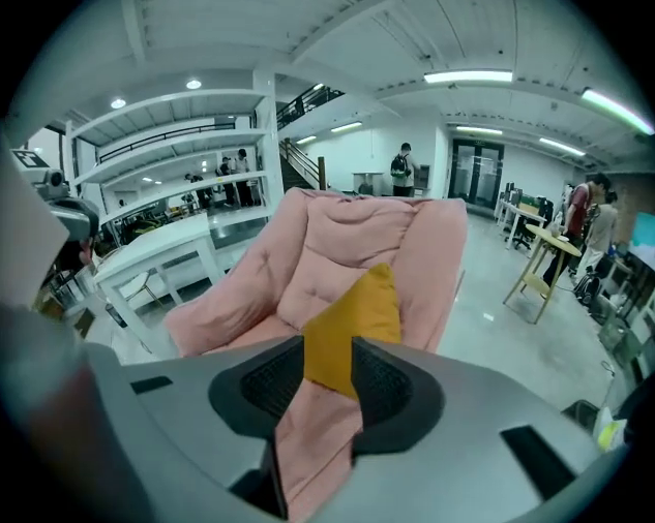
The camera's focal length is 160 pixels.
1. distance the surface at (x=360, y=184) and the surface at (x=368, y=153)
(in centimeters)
109.0cm
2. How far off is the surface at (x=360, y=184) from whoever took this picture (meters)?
4.537m
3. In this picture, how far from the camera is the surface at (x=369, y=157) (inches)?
170.5in
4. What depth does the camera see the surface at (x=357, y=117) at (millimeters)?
3782mm
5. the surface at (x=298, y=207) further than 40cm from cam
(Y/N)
Y
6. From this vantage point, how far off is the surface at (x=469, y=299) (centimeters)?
122.6cm
